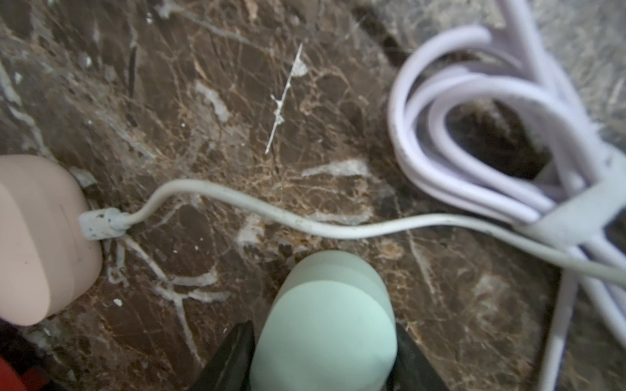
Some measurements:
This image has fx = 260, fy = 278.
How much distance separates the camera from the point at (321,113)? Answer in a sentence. I'd say 8.6 centimeters.
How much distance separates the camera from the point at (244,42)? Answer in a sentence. I'd say 8.5 centimeters.
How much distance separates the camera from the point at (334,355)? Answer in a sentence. I'd say 7.7 centimeters.
